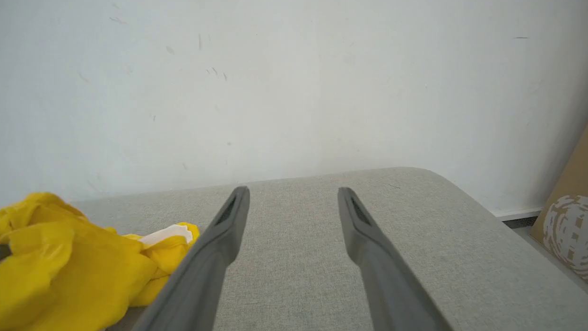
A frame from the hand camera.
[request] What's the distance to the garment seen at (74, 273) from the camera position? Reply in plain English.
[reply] Roughly 18.3 centimetres from the viewpoint.
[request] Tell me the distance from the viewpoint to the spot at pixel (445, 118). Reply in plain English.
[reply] Close to 56.9 centimetres.
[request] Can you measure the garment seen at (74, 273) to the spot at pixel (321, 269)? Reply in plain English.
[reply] I get 22.7 centimetres.
